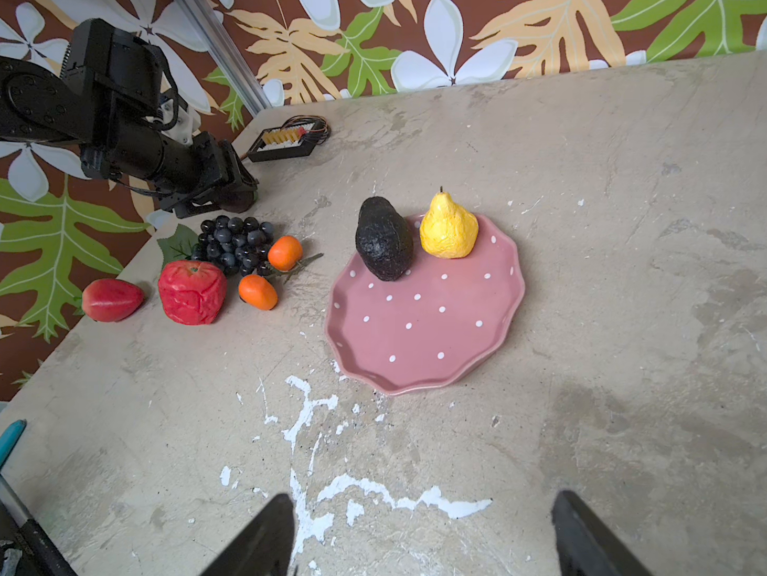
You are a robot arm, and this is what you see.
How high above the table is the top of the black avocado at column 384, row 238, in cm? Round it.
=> 7 centimeters
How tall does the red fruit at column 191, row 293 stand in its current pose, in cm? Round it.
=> 7 centimeters
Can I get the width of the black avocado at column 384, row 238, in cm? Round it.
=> 7 centimeters
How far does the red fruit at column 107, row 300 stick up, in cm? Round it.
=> 5 centimeters
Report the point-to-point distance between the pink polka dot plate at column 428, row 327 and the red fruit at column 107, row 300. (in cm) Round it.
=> 48 centimeters
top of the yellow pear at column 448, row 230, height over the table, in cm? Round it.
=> 7 centimeters
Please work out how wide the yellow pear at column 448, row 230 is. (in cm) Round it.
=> 5 centimeters
